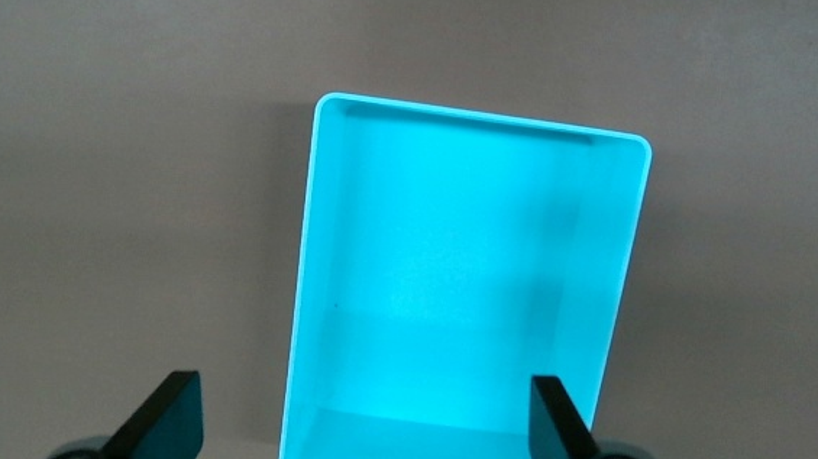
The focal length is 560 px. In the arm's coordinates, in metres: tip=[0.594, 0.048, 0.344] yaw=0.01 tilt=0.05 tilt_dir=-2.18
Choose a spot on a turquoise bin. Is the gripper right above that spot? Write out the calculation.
Turquoise bin: pixel (466, 238)
Going straight down, the gripper lands at: (401, 193)
Error right in the image: about 0.057 m
Error up in the image: about -0.042 m
Image right, in the arm's axes = (cos(yaw), sin(yaw)) = (cos(0.01), sin(0.01)) = (1.000, 0.010)
Image up, in the arm's axes = (-sin(yaw), cos(yaw)) = (-0.010, 1.000)
Move = error right * image right + error up * image up = 0.057 * (1.000, 0.010) + (-0.042) * (-0.010, 1.000) = (0.057, -0.041) m
Target = tip + move = (0.594, 0.048) + (0.057, -0.041) = (0.651, 0.007) m
Length of the move = sqrt(0.057^2 + (-0.041)^2) = 0.070 m
Lined up (within 0.02 m)? 0.070 >= 0.02, so no
